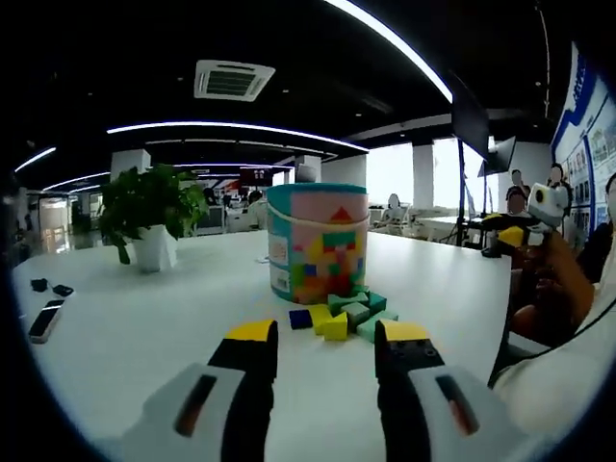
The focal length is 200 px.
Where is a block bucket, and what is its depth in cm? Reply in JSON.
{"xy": [318, 241], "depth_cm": 31.4}
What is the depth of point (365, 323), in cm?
25.1
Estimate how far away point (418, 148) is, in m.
4.49
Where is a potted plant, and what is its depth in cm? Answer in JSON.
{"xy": [149, 217], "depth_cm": 35.7}
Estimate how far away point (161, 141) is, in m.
3.52
